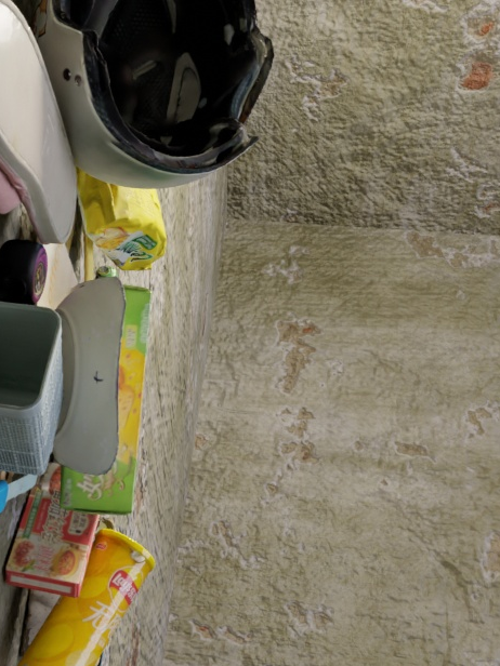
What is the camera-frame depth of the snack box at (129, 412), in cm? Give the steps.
Edge pixels: (125, 285), (100, 514)
Physical size parallel to the image plane: about 22.5 cm
Apparent size = sqrt((125 - 100)^2 + (514 - 285)^2) = 230 px
Focal length: about 990 px
Depth = focal length * physical size / apparent size = 990 * 22.5 / 230 = 96.8 cm
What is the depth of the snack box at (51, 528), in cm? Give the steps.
Edge pixels: (58, 466), (24, 588)
Physical size parallel to the image plane: about 13.1 cm
Apparent size = sqrt((58 - 24)^2 + (588 - 466)^2) = 127 px
Depth = focal length * physical size / apparent size = 990 * 13.1 / 127 = 102.1 cm
